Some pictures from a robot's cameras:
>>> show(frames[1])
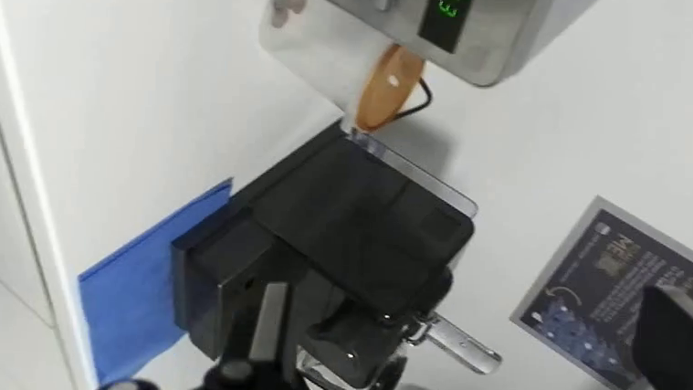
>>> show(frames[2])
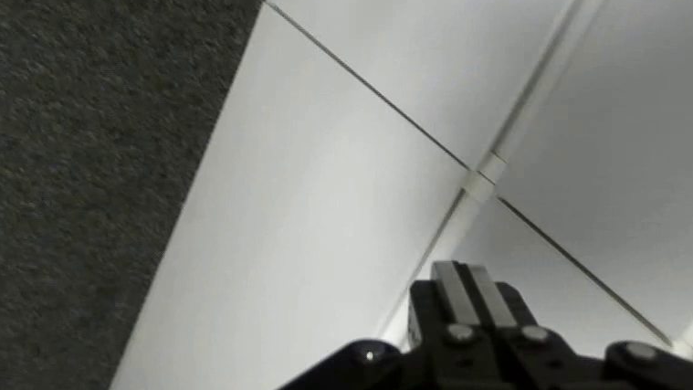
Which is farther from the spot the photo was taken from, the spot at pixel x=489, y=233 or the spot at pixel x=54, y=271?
the spot at pixel x=54, y=271
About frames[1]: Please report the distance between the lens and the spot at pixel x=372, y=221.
approx. 76.6 cm
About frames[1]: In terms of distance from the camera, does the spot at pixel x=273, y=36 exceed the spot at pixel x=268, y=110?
no
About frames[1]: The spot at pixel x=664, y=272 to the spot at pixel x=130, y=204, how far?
approx. 72.3 cm
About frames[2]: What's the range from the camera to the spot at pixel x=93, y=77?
approx. 93.1 cm
